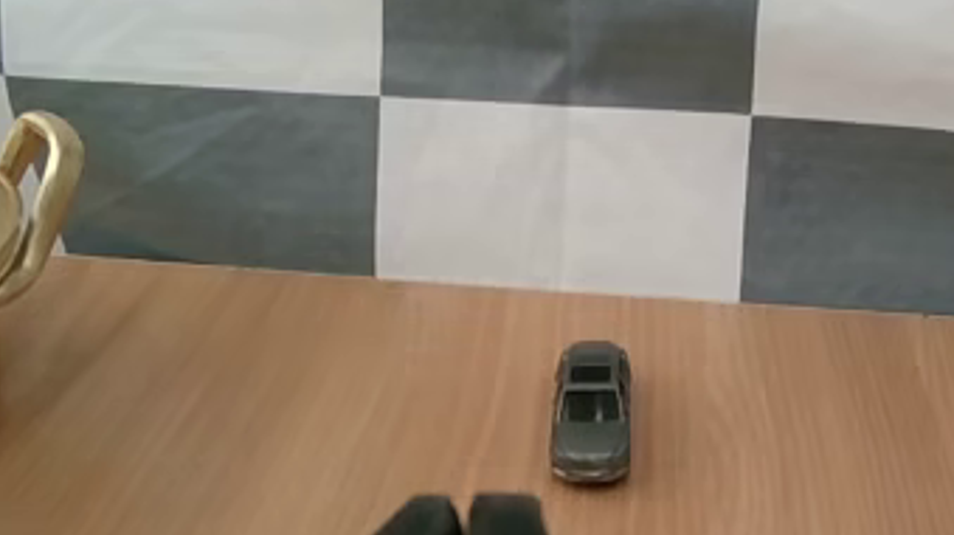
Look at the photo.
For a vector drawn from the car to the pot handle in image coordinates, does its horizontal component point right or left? Left
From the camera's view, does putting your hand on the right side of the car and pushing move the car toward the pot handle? Yes
